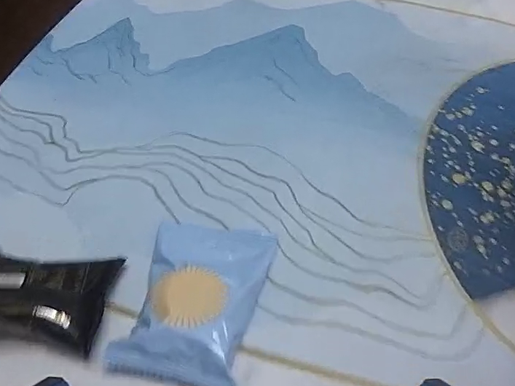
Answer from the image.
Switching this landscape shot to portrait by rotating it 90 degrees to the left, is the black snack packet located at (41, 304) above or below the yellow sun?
Below.
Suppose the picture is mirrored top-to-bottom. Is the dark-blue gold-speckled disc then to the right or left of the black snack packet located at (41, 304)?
Right.
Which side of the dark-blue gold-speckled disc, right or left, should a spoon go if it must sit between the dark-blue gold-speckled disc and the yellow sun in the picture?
Left.
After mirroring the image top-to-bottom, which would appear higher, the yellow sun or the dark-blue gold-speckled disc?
The yellow sun.
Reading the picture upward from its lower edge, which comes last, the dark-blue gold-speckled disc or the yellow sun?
The dark-blue gold-speckled disc.
